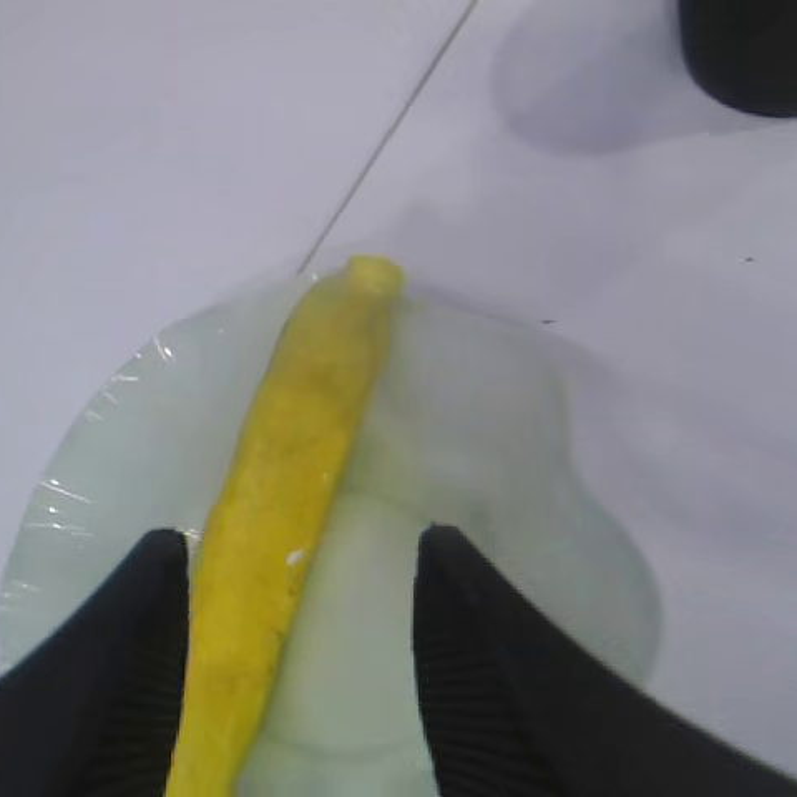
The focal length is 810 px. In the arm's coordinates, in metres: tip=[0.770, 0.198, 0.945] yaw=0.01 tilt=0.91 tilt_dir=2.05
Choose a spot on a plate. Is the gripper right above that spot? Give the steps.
Plate: at (500, 450)
Spot straight below the gripper: (563, 663)
Error right in the picture ≈ -0.011 m
Error up in the picture ≈ 0.068 m
Picture right, in the arm's axes = (cos(yaw), sin(yaw)) = (cos(0.01), sin(0.01)) = (1.000, 0.010)
Picture up, in the arm's axes = (-sin(yaw), cos(yaw)) = (-0.010, 1.000)
Move = error right × picture right + error up × picture up = -0.011 × (1.000, 0.010) + 0.068 × (-0.010, 1.000) = (-0.012, 0.068) m
Target = tip + move = (0.770, 0.198) + (-0.012, 0.068) = (0.758, 0.266) m
Length of the move = √((-0.012)² + 0.068²) = 0.069 m
Lined up (within 0.02 m)? 0.069 ≥ 0.02, so no
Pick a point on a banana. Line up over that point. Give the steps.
Banana: at (301, 417)
Spot straight below the gripper: (563, 663)
Error right in the picture ≈ -0.062 m
Error up in the picture ≈ 0.074 m
Picture right, in the arm's axes = (cos(yaw), sin(yaw)) = (cos(0.01), sin(0.01)) = (1.000, 0.010)
Picture up, in the arm's axes = (-sin(yaw), cos(yaw)) = (-0.010, 1.000)
Move = error right × picture right + error up × picture up = -0.062 × (1.000, 0.010) + 0.074 × (-0.010, 1.000) = (-0.063, 0.073) m
Target = tip + move = (0.770, 0.198) + (-0.063, 0.073) = (0.707, 0.271) m
Length of the move = √((-0.063)² + 0.073²) = 0.096 m
Lined up before moving (within 0.02 m)? 0.096 ≥ 0.02, so no
